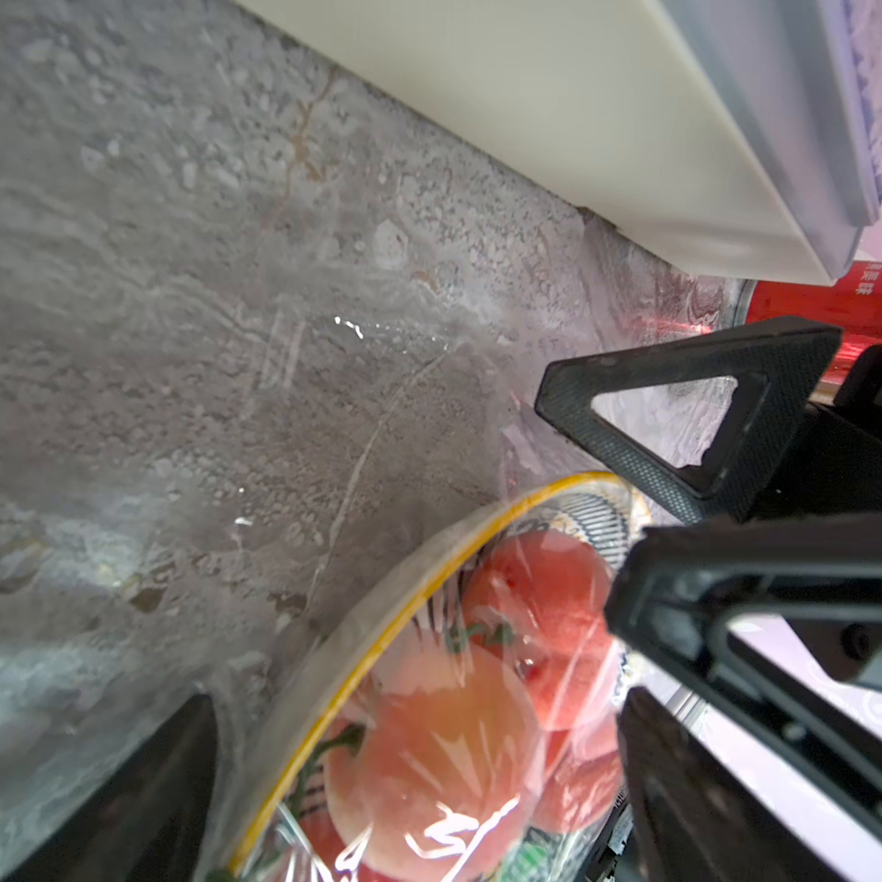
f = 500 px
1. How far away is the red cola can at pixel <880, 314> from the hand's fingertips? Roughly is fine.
307 millimeters
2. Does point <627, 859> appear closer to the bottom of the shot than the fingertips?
yes
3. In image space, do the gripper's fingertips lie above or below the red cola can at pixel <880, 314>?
below
